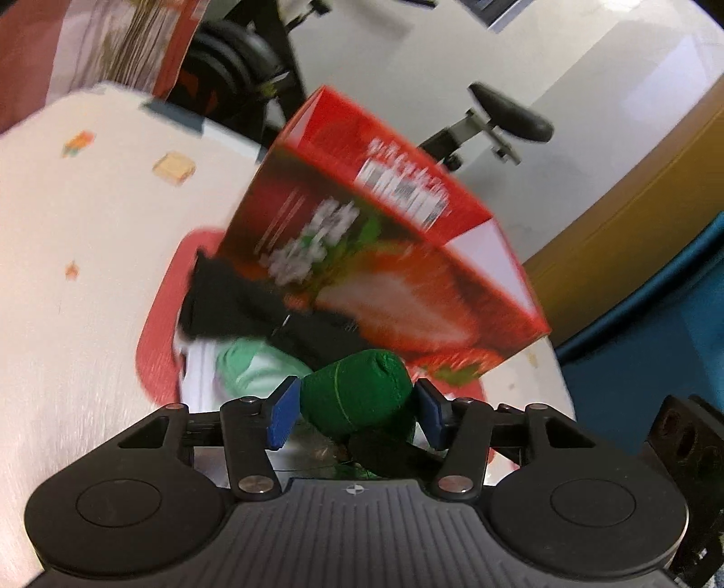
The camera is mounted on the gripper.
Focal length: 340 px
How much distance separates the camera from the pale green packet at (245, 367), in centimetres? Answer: 20.8 cm.
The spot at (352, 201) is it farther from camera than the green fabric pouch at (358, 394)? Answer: Yes.
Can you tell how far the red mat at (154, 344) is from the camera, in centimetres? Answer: 19.6 cm.
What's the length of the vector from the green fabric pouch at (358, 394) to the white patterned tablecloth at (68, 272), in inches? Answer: 8.5 in.
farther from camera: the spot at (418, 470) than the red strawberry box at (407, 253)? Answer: No.
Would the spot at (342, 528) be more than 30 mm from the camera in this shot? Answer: Yes.
